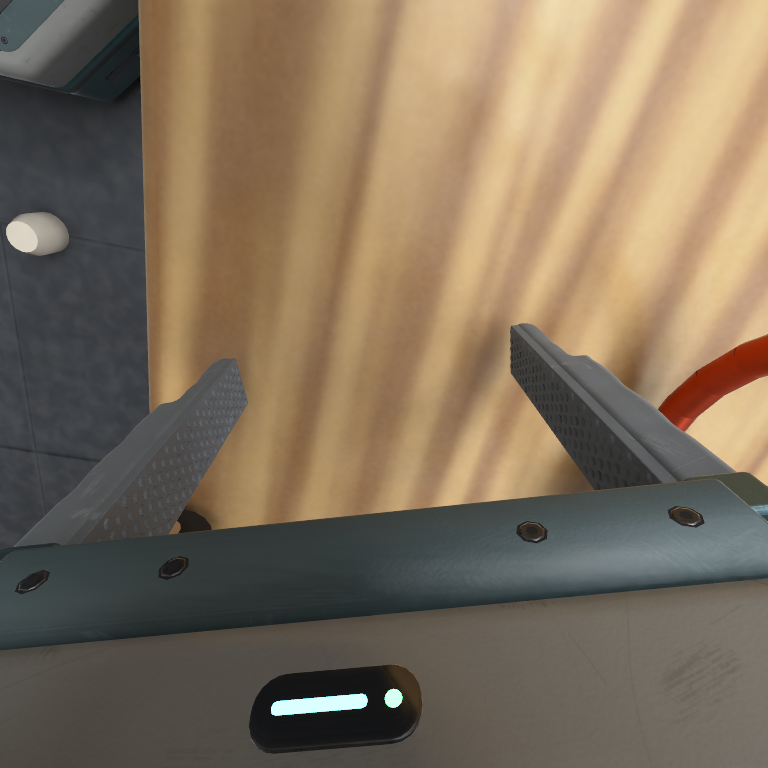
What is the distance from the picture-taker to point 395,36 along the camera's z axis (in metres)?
0.175

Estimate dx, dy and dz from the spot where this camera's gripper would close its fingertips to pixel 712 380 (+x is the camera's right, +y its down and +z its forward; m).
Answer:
(0.151, 0.007, -0.012)

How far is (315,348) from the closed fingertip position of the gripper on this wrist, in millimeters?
40

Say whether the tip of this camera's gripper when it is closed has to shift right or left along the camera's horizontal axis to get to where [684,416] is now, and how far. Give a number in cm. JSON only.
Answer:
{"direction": "right", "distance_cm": 15.0}

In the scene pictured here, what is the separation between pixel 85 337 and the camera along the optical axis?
1.061 meters

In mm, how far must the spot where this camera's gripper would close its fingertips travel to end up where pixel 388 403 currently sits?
42

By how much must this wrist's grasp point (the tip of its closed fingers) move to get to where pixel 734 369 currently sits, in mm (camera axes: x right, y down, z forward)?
(153, 3, -22)

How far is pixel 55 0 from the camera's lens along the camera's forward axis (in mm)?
589

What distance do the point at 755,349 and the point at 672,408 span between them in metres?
0.048

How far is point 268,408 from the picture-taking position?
0.804ft

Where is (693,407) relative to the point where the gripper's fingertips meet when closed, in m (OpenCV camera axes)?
(0.151, 0.020, 0.000)

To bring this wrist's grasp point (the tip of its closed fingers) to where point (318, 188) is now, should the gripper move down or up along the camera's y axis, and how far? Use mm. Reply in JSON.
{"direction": "up", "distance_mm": 79}

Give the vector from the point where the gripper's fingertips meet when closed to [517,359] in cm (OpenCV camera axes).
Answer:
(6.3, -0.2, -1.3)

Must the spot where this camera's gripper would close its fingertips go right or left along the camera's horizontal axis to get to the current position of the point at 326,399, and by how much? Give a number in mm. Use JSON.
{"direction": "left", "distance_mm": 27}

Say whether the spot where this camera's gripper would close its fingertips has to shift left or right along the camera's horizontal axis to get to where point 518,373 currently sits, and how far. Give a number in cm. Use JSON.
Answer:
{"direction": "right", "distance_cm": 6.3}

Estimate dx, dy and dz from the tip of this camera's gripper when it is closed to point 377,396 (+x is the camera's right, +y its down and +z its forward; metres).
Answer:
(0.001, 0.016, 0.035)

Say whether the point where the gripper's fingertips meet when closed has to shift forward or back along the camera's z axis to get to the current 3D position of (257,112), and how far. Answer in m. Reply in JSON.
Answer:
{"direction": "back", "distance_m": 0.023}

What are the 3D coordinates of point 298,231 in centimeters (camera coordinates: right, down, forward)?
(-4.0, -7.1, 20.5)
